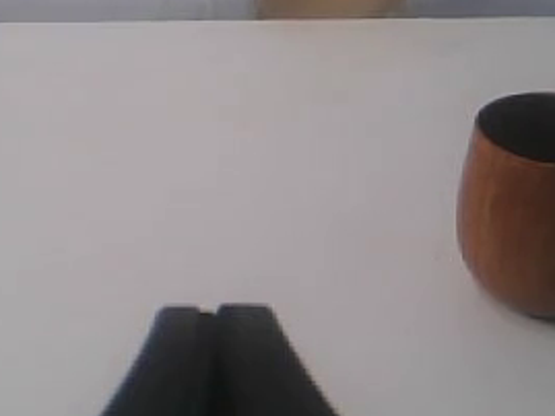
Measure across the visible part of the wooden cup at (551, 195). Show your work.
Real size ≈ 9.3 cm
Endpoints: (551, 93), (551, 320)
Apparent size = 320 − 93 = 227 px
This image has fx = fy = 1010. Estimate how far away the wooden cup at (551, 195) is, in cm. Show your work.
Depth = focal length × real size ÷ apparent size = 1010 × 9.3 ÷ 227 = 41.4 cm
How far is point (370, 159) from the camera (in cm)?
53.3
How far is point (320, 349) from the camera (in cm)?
40.8
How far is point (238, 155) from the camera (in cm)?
54.2
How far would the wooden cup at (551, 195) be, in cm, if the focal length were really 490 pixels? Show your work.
Depth = focal length × real size ÷ apparent size = 490 × 9.3 ÷ 227 = 20.1 cm
